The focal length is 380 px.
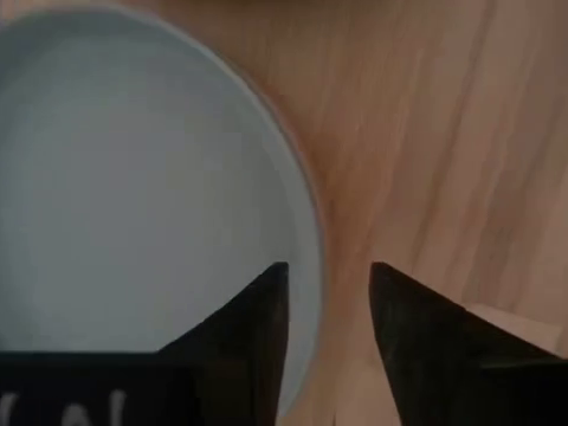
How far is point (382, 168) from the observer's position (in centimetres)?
17.8

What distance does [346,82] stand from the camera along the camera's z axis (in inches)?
6.87

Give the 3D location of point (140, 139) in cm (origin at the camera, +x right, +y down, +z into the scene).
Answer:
(-7.2, -3.7, 19.7)

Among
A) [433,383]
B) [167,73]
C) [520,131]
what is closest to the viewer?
[433,383]

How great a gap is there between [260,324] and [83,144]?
181 mm

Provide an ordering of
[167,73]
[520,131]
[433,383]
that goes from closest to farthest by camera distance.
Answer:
[433,383], [520,131], [167,73]

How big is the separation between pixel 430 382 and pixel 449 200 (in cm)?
12.0

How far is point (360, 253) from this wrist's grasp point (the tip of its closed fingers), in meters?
0.08

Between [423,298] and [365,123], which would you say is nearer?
[423,298]

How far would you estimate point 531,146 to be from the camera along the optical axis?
0.16 metres

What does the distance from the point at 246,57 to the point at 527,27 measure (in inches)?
4.77

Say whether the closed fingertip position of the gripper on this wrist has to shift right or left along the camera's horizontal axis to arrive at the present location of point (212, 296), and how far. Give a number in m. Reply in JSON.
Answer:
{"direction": "left", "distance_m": 0.052}

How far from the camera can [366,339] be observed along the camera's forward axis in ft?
0.65

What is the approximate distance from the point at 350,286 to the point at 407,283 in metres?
0.11

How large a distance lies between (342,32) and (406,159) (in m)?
0.06

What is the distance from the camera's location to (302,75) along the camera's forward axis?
0.18m

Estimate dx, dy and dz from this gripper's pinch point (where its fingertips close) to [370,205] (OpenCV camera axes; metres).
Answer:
(0.027, -0.024, 0.074)

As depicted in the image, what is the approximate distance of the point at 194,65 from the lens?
6.99 inches

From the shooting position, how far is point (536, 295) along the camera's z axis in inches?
6.67

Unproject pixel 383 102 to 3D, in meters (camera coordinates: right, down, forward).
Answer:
(0.045, -0.050, 0.172)

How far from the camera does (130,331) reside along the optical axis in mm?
221

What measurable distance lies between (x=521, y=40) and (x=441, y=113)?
4.1 cm

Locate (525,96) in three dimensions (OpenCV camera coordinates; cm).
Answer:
(10.2, -4.9, 15.5)

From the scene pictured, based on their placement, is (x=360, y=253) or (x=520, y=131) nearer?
(x=520, y=131)

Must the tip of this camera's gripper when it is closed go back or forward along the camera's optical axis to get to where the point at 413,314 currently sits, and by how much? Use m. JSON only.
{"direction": "back", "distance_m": 0.035}

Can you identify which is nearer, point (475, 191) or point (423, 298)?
point (423, 298)

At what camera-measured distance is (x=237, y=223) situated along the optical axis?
189mm
